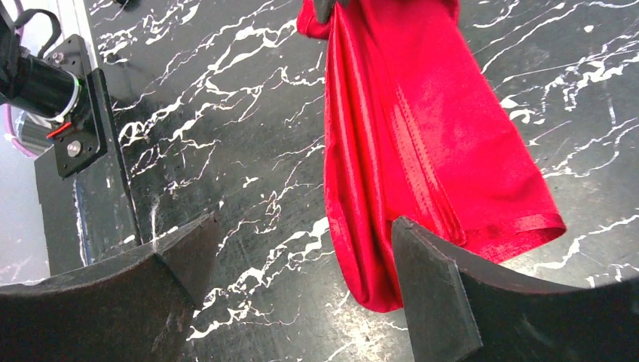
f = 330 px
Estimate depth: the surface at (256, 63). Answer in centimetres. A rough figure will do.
32 cm
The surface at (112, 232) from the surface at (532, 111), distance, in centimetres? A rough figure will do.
40 cm
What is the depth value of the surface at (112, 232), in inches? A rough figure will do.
13 in
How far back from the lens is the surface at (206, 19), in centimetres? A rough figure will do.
36 cm
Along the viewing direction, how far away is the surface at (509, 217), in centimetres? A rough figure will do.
21 cm
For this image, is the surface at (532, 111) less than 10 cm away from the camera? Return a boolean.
false
